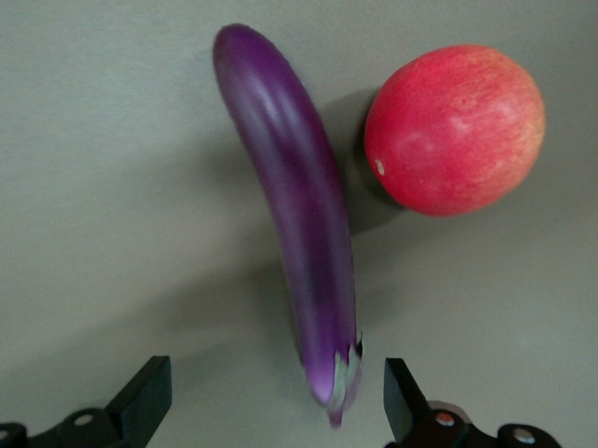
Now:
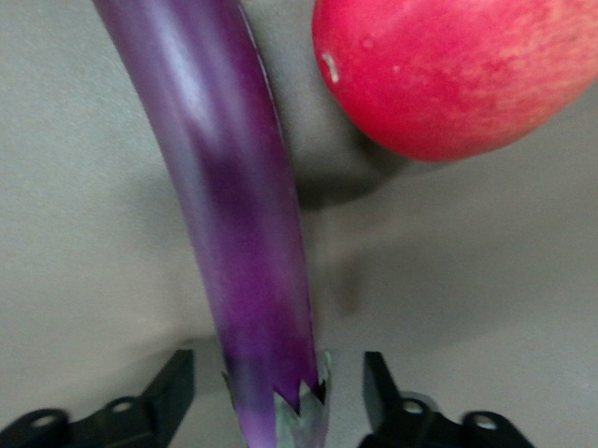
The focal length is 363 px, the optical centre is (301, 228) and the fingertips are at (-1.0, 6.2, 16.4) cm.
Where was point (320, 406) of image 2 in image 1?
[359, 361]
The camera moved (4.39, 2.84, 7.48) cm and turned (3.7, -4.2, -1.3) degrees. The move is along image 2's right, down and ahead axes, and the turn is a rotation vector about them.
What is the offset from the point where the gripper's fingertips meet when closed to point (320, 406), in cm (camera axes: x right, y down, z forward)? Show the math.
Same point in image 1: (359, 361)
Lens distortion: small
Corrected for the turn = (359, 361) rotated by (-3.7, 4.2, 1.3) degrees = (385, 392)
Disparity in x = 385 - 320 = 65 px
Pixels from centre = 385 - 301 = 84 px
Depth = (focal length * move right - pixels from centre * move ahead) / disparity = (363 * 4.39 - 84 * 7.48) / 65 = (1593.57 - 628.32) / 65 = 965.25 / 65 = 14.8 cm
Right of the camera = (x - centre x) * depth / focal length = (320 - 301) * 14.8 / 363 = 0.8 cm
Down from the camera = (y - centre y) * depth / focal length = (406 - 228) * 14.8 / 363 = 7.3 cm
Offset = (right, down, depth) - fingertips = (0.8, 7.3, 14.8) - (-1.0, 6.2, 16.4) = (1.8, 1.1, -1.6) cm
If I closed now, would that point be between the fingertips? yes
